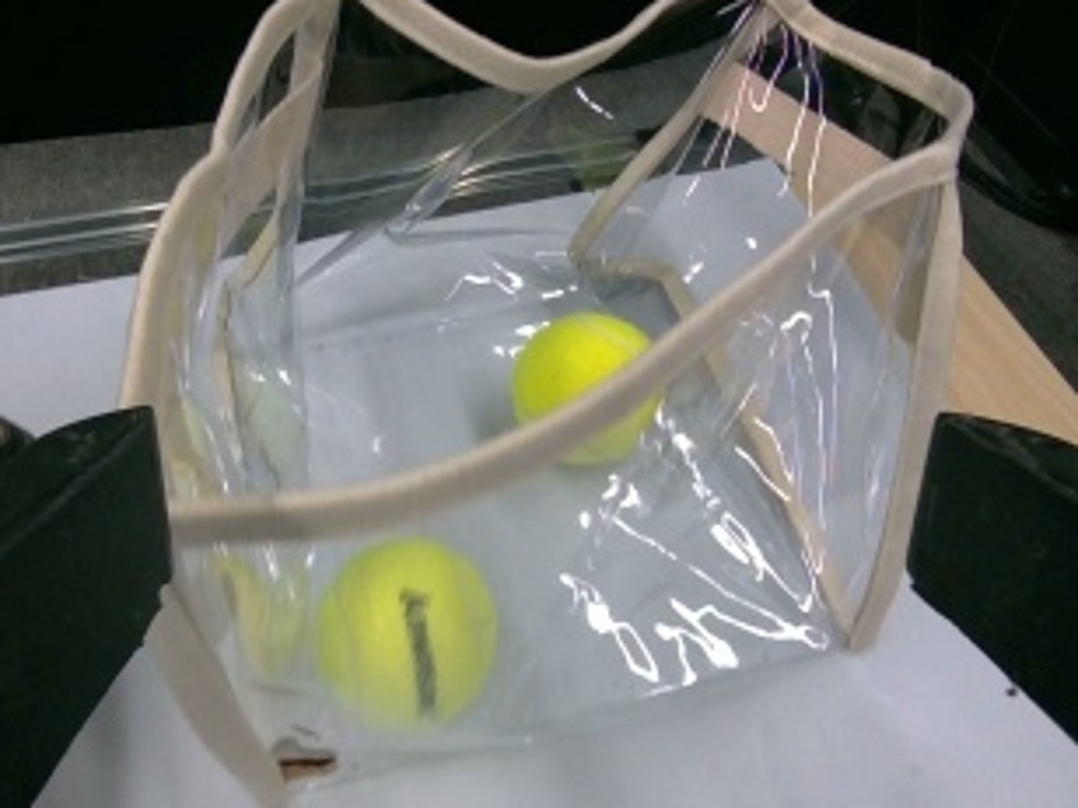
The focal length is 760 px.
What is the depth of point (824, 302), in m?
0.415
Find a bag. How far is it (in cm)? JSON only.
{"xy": [512, 543], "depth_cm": 33.5}
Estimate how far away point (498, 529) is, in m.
0.338
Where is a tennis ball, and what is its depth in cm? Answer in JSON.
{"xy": [407, 613], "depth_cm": 30.6}
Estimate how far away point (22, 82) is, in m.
1.179
